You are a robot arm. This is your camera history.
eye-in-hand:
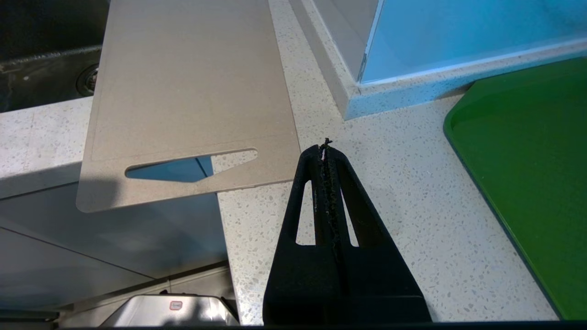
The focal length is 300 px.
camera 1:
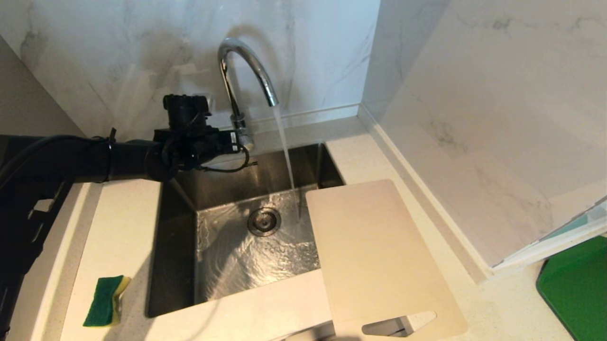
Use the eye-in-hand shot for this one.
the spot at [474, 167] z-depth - 13.8in.
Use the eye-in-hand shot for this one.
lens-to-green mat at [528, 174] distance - 13.6in.
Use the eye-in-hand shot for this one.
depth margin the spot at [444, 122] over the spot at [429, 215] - 2.1in.
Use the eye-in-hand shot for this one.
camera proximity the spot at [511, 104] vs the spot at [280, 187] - The spot at [280, 187].
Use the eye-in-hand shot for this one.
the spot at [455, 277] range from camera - 11.3in.
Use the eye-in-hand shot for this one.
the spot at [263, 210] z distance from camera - 12.5in.
